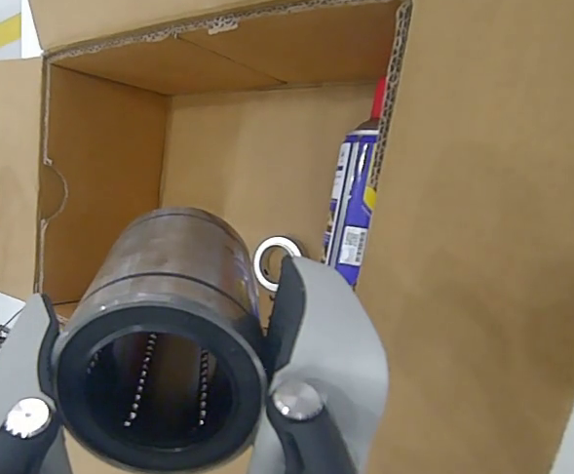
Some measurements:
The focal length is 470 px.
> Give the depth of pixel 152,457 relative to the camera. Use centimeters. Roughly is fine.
About 10 cm
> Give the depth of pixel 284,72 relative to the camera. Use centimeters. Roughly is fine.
About 39 cm
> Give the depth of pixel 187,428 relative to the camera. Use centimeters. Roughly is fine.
About 10 cm
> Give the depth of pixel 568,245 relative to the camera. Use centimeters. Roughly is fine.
About 15 cm
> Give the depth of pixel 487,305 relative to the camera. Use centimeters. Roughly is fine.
About 18 cm
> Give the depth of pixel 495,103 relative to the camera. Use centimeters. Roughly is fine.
About 18 cm
